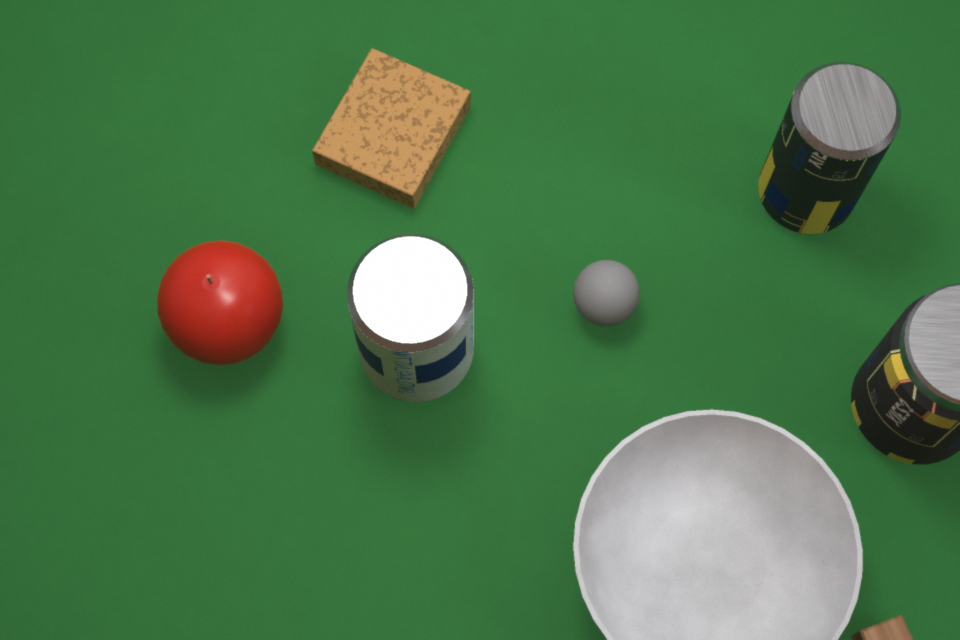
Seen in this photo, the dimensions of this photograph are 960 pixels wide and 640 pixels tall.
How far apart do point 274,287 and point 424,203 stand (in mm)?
132

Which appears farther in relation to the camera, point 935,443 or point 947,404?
point 935,443

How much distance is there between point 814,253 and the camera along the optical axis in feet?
3.314

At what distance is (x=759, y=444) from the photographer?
3.059ft

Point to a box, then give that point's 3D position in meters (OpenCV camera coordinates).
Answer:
(392, 128), at (-0.059, -0.128, 1.015)

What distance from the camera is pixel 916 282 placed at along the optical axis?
100.3cm

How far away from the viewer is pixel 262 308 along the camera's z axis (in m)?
0.934

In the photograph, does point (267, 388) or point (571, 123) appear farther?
point (571, 123)

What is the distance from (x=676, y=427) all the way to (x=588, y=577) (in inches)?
4.22

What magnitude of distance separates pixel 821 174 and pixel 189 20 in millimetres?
453

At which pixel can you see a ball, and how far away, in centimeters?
[606,293], 95.6 centimeters

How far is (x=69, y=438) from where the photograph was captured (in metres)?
0.965

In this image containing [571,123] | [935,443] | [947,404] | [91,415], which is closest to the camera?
[947,404]

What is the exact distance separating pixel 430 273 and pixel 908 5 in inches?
16.89

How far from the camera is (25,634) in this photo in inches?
36.37

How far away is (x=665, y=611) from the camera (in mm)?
925

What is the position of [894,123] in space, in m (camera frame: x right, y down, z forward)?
(0.248, -0.117, 0.907)

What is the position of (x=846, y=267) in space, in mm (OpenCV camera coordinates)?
(243, -35, 1007)

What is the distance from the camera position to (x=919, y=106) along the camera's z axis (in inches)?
41.24
